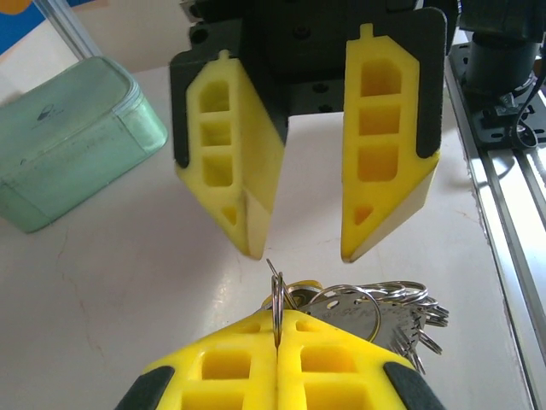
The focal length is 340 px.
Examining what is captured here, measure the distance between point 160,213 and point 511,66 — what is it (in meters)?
0.415

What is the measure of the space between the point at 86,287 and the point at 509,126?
481 millimetres

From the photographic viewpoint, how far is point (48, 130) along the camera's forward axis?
44.7 cm

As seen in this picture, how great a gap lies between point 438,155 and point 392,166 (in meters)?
0.012

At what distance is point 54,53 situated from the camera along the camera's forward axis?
721 millimetres

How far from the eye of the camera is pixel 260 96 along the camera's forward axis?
0.125 m

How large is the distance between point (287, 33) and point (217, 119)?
43 mm

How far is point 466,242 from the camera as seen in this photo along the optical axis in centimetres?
28.3

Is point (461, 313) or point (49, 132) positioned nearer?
point (461, 313)

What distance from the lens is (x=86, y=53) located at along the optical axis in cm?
77.3

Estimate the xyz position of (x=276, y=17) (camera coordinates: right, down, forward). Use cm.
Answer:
(0.1, -6.4, 11.4)

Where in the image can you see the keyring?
(277,290)

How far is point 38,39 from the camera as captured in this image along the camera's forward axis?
689mm

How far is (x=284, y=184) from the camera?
0.384 meters

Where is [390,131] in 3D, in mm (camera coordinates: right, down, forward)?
(34, -21, 98)

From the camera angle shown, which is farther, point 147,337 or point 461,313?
point 147,337

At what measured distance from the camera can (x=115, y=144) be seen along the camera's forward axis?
0.455m

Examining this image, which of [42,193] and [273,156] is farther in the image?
[42,193]
